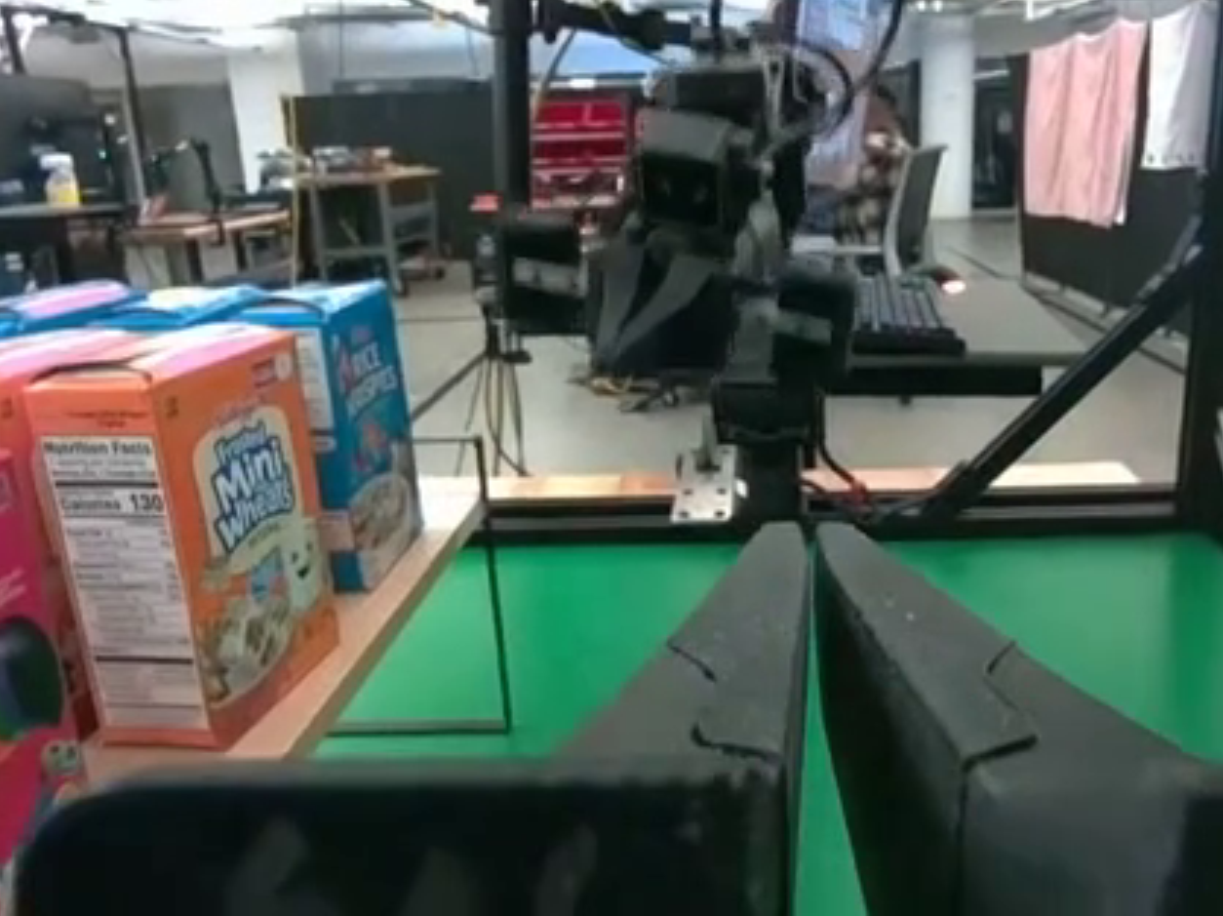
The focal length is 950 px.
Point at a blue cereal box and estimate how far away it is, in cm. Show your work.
Position in the image: (177, 305)
Opposite edges: (112, 311), (243, 305)
Size in pixels = √((243 − 112)² + (311 − 305)²) = 131 px
Actual size ≈ 5.5 cm
Distance from the camera = focal length × actual size / size in pixels = 950 × 5.5 / 131 = 39.9 cm
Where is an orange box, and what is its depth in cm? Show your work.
Position in the image: (171, 428)
Opposite edges: (66, 567), (318, 513)
Size in pixels = √((318 − 66)² + (567 − 513)²) = 258 px
Actual size ≈ 8.3 cm
Distance from the camera = focal length × actual size / size in pixels = 950 × 8.3 / 258 = 30.6 cm
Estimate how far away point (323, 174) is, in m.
4.969
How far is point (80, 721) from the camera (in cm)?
30.7
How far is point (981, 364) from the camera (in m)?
1.169
